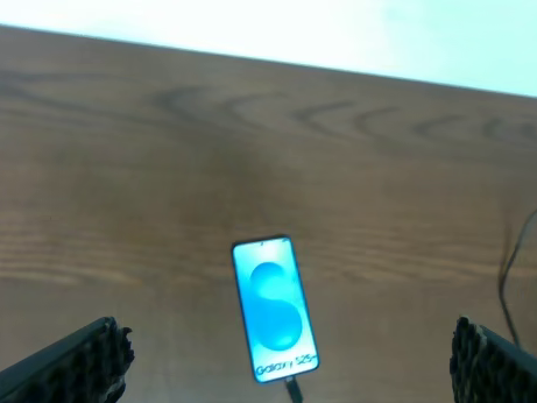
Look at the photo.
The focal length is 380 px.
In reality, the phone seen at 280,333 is 7 cm wide.
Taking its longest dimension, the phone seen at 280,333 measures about 16 cm.
